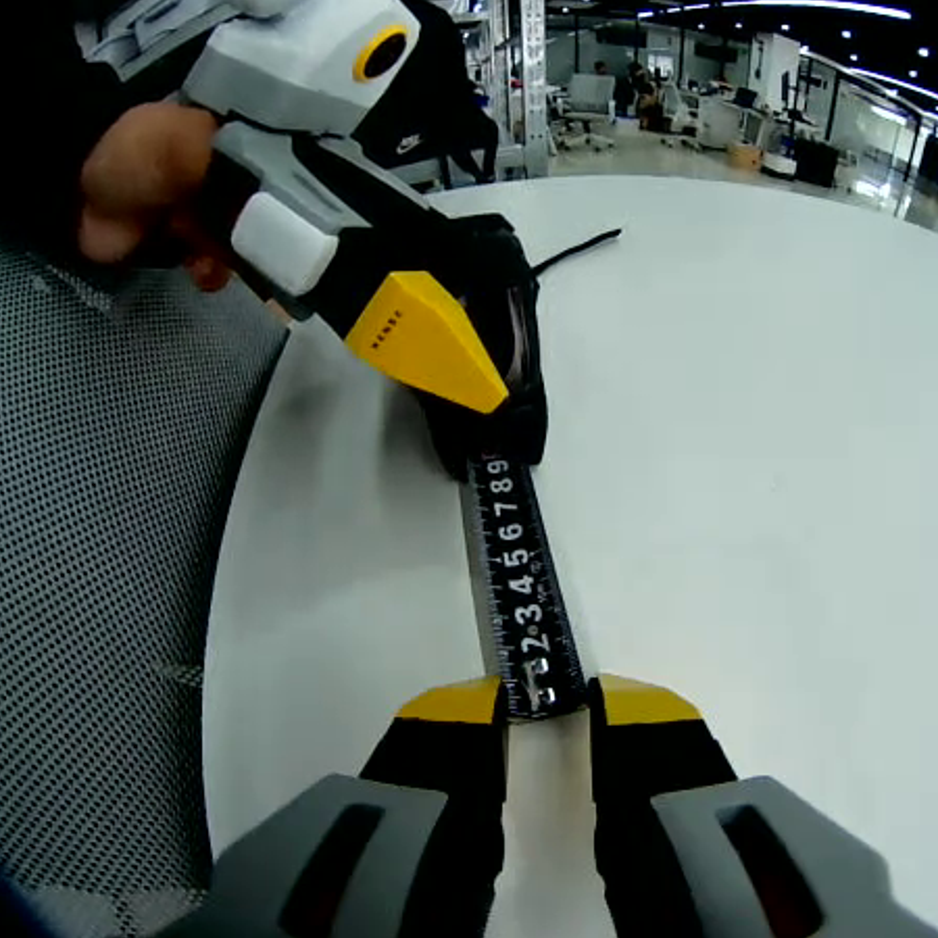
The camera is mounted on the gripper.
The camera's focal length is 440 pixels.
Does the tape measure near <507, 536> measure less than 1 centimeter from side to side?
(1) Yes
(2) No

2

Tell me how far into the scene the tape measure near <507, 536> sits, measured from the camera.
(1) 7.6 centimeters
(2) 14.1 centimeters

2

